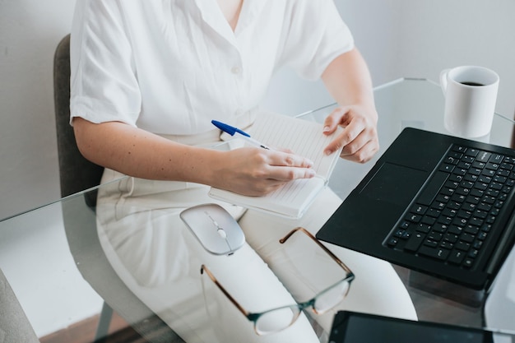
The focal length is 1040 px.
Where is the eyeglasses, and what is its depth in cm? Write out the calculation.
Position in the image: (293, 311)
Edge pixels: (242, 312), (354, 278)
Size in the image = √((354 - 242)² + (312 - 278)²) = 117 px
Physical size ≈ 13.8 cm
Distance = focal length × physical size / size in the image = 1040 × 13.8 / 117 = 122.7 cm
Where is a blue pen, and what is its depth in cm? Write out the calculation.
Position in the image: (238, 133)
Edge pixels: (211, 120), (269, 149)
Size in the image = √((269 - 211)² + (149 - 120)²) = 65 px
Physical size ≈ 8.9 cm
Distance = focal length × physical size / size in the image = 1040 × 8.9 / 65 = 142.4 cm
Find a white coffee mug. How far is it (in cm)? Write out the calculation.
Position in the image: (469, 99)
Edge pixels: (469, 66), (469, 137)
Size in the image = 137 - 66 = 71 px
Physical size ≈ 10.5 cm
Distance = focal length × physical size / size in the image = 1040 × 10.5 / 71 = 153.8 cm
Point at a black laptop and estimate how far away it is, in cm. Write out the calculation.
Position in the image: (433, 208)
Edge pixels: (328, 220), (514, 203)
Size in the image = √((514 - 328)² + (220 - 203)²) = 187 px
Physical size ≈ 24.0 cm
Distance = focal length × physical size / size in the image = 1040 × 24.0 / 187 = 133.5 cm
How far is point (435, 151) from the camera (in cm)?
147.8
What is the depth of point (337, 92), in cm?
167.3
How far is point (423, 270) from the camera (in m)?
1.244
